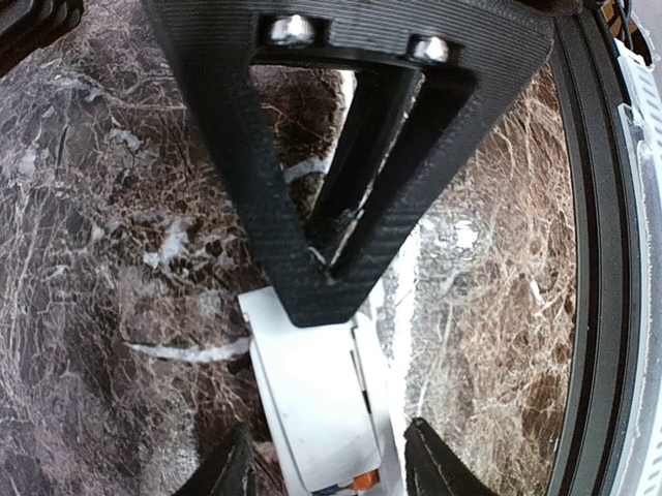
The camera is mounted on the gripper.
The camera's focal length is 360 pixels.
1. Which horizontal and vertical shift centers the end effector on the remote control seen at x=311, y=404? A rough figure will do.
left: 1 centimetre, up: 1 centimetre
